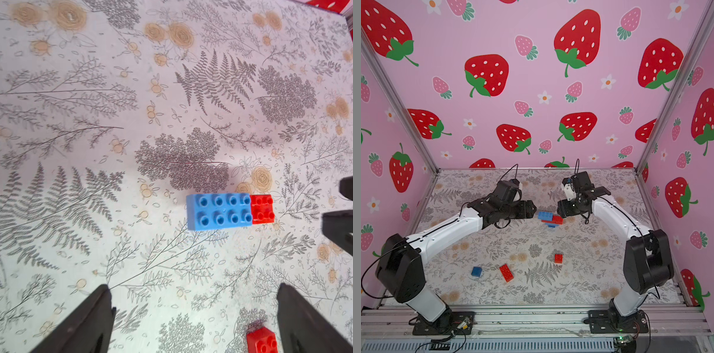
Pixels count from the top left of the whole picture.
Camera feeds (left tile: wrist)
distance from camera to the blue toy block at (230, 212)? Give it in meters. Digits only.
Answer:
0.204
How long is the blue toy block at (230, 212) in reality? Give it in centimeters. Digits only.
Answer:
6.6
